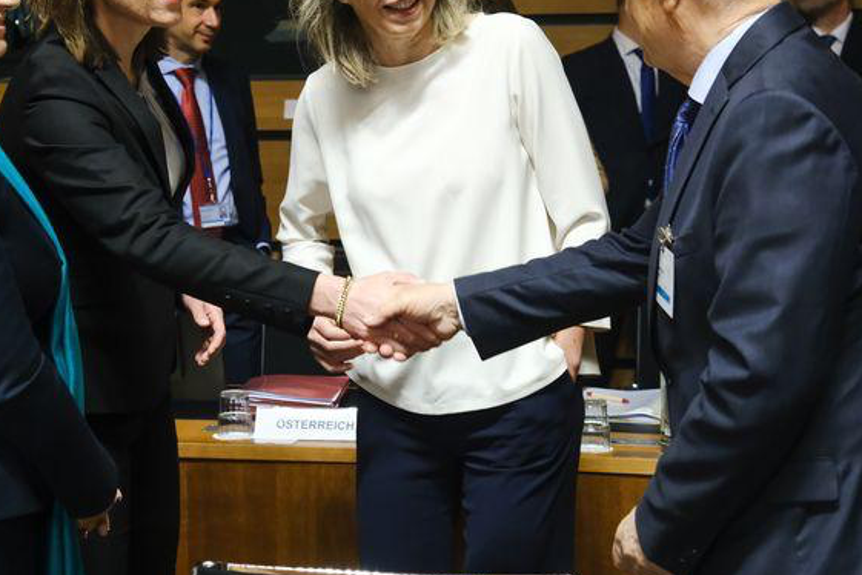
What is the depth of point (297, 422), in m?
2.662
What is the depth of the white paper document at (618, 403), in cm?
284.8
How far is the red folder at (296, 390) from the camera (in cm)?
282.2
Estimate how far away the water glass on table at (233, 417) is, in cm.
272.7
